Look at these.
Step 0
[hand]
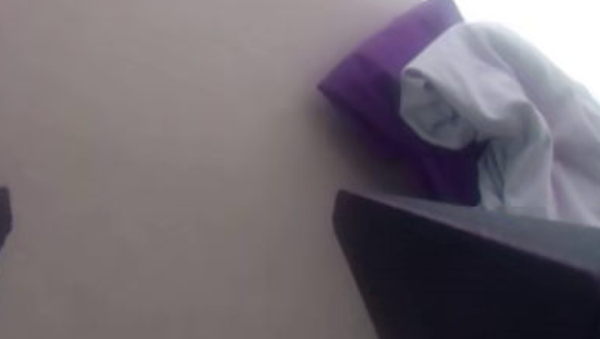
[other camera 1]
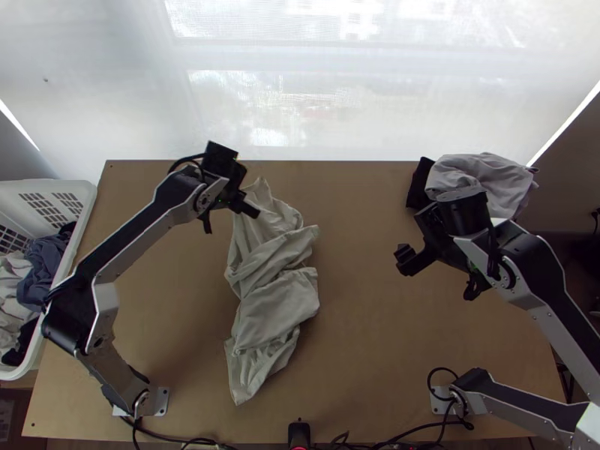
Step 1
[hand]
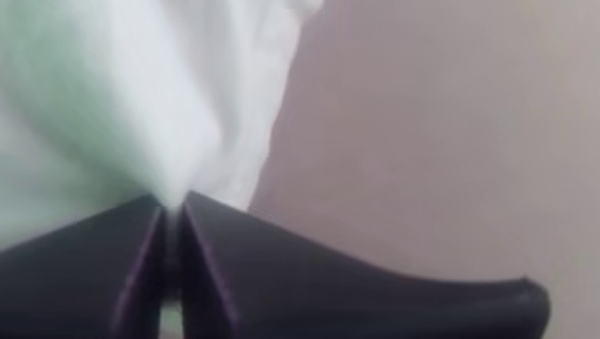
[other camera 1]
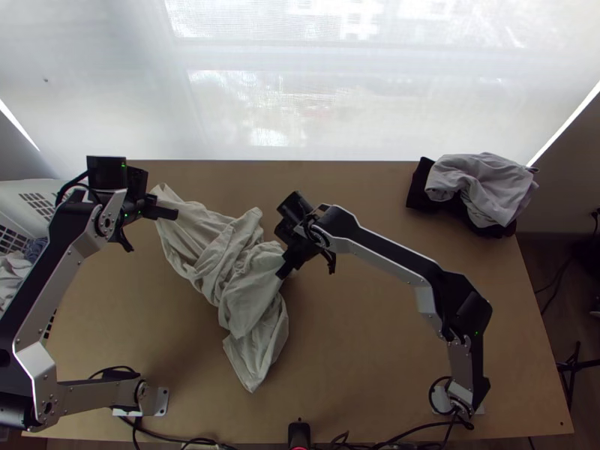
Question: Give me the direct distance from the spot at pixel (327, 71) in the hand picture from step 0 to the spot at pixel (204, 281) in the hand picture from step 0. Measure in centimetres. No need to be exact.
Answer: The distance from the spot at pixel (327, 71) in the hand picture from step 0 to the spot at pixel (204, 281) in the hand picture from step 0 is 20 cm.

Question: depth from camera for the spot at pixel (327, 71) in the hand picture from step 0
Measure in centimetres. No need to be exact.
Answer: The camera sees the spot at pixel (327, 71) in the hand picture from step 0 at a depth of 44 cm.

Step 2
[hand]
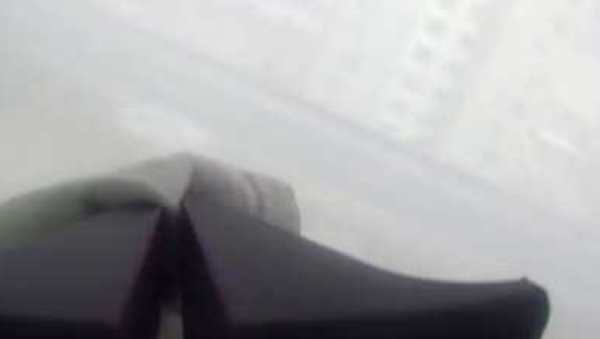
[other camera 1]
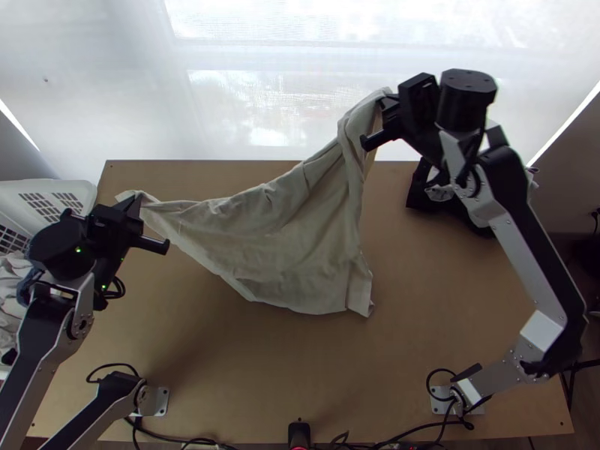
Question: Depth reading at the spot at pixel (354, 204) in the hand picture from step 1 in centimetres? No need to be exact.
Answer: The z-distance from the camera to the spot at pixel (354, 204) in the hand picture from step 1 is 18 cm.

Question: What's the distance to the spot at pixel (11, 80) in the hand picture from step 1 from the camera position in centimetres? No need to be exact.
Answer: The distance from the camera to the spot at pixel (11, 80) in the hand picture from step 1 comes out to 10 cm.

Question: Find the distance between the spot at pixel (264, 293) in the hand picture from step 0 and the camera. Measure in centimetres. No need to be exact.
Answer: The depth of the spot at pixel (264, 293) in the hand picture from step 0 is 37 cm.

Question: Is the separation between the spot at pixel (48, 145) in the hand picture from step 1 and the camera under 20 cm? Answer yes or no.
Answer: yes

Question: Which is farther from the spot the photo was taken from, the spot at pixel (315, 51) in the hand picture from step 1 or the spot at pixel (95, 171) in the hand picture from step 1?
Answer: Depth comparison of the spot at pixel (315, 51) in the hand picture from step 1 and the spot at pixel (95, 171) in the hand picture from step 1: the farther is the spot at pixel (315, 51) in the hand picture from step 1.

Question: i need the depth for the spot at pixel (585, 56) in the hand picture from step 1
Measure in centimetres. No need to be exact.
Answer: The depth of the spot at pixel (585, 56) in the hand picture from step 1 is 19 cm.

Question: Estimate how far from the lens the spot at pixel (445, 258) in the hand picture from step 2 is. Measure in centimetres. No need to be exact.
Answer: The image puts the spot at pixel (445, 258) in the hand picture from step 2 at a depth of 65 cm.

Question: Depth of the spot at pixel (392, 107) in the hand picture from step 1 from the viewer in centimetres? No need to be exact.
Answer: The spot at pixel (392, 107) in the hand picture from step 1 appears at a camera distance of 18 cm.

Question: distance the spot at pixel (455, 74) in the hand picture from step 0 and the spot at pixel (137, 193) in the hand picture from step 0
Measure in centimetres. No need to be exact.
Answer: The 3D distance between the spot at pixel (455, 74) in the hand picture from step 0 and the spot at pixel (137, 193) in the hand picture from step 0 comes to 24 cm.

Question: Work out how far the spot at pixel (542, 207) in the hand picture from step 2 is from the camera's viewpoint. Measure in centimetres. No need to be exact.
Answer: By my estimate, the spot at pixel (542, 207) in the hand picture from step 2 is 58 cm from the camera.

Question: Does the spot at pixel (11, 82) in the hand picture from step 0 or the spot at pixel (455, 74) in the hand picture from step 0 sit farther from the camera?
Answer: Of the pair the spot at pixel (11, 82) in the hand picture from step 0 and the spot at pixel (455, 74) in the hand picture from step 0, the one farther out is the spot at pixel (455, 74) in the hand picture from step 0.

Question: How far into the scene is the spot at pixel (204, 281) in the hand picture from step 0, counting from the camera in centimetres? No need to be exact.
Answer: The spot at pixel (204, 281) in the hand picture from step 0 lies at roughly 35 cm from the camera.

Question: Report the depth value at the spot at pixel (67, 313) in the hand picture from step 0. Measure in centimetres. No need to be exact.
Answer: The depth of the spot at pixel (67, 313) in the hand picture from step 0 is 30 cm.

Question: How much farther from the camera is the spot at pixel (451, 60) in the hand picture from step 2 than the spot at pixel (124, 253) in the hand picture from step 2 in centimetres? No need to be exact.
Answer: Depth-wise, the spot at pixel (451, 60) in the hand picture from step 2 exceeds the spot at pixel (124, 253) in the hand picture from step 2 by 47 cm.

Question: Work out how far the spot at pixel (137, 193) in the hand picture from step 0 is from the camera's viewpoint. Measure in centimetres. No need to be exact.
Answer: Relative to the camera, the spot at pixel (137, 193) in the hand picture from step 0 sits at a depth of 34 cm.

